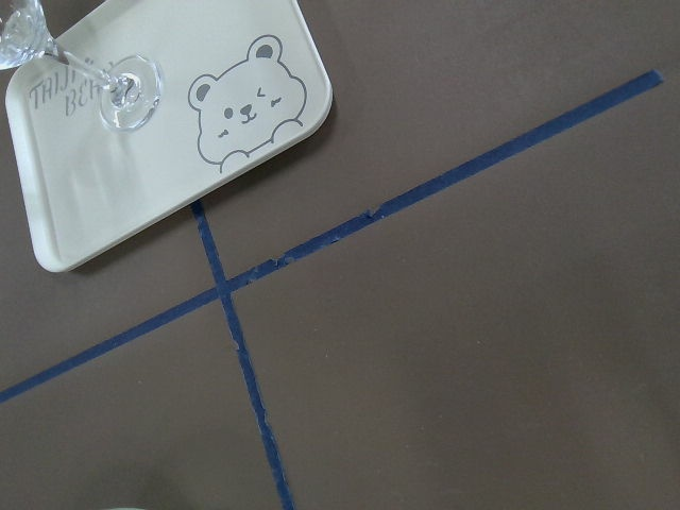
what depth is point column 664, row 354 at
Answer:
27.3cm.
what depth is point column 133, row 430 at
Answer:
39.6cm.
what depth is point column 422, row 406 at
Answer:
31.7cm.
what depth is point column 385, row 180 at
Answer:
34.6cm.
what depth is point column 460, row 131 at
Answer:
33.1cm.
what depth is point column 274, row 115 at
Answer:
38.3cm.
